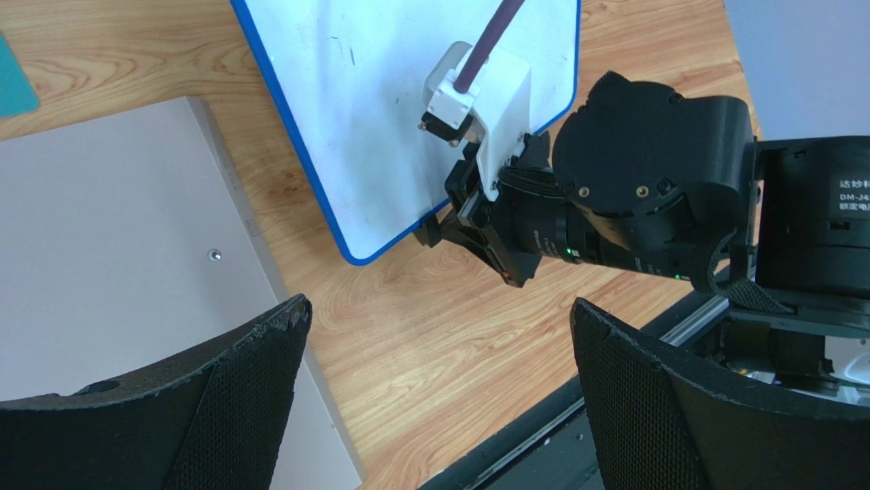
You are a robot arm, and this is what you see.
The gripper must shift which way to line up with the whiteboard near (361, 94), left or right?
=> left
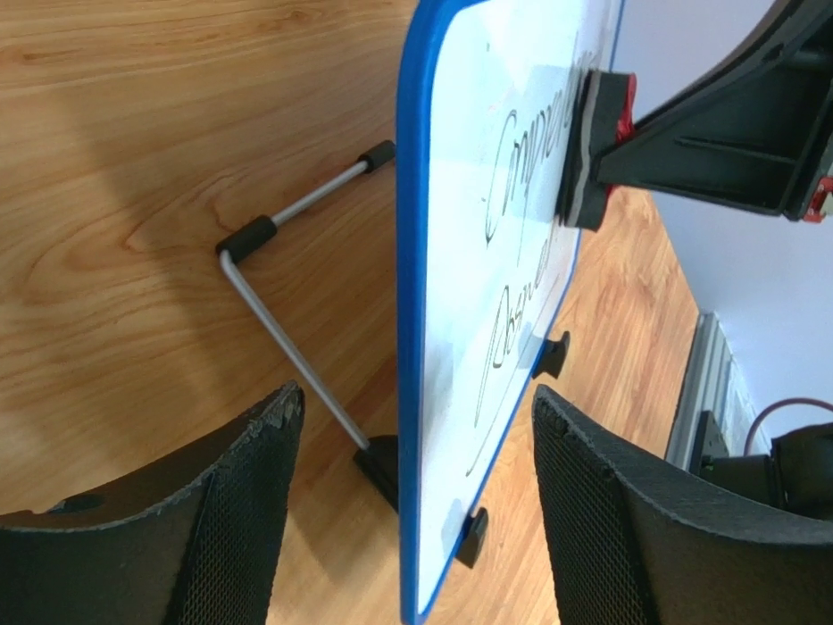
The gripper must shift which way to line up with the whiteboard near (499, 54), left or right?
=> right
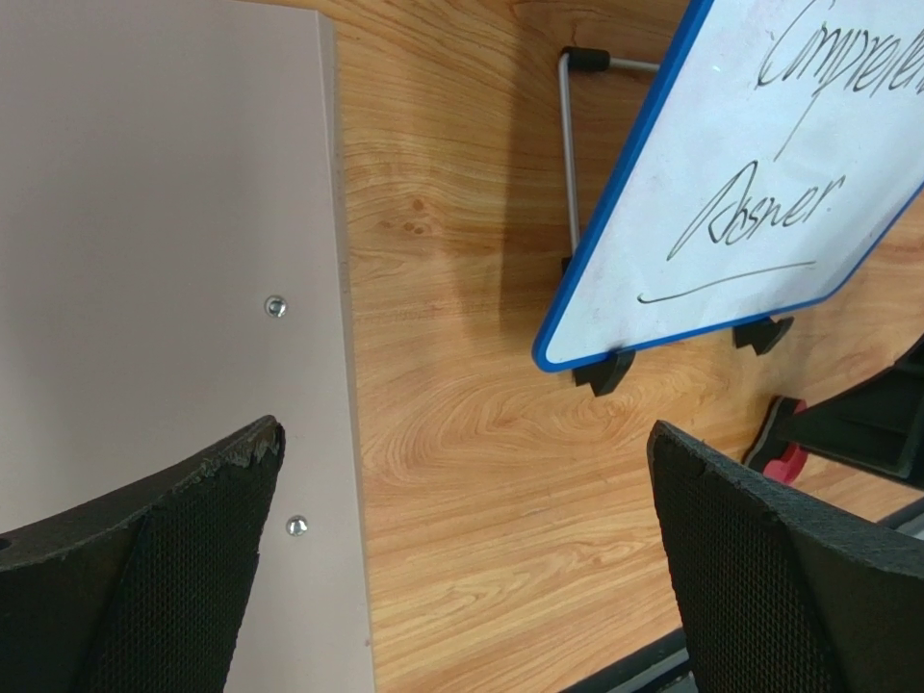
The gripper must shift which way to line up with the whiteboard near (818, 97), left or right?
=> right
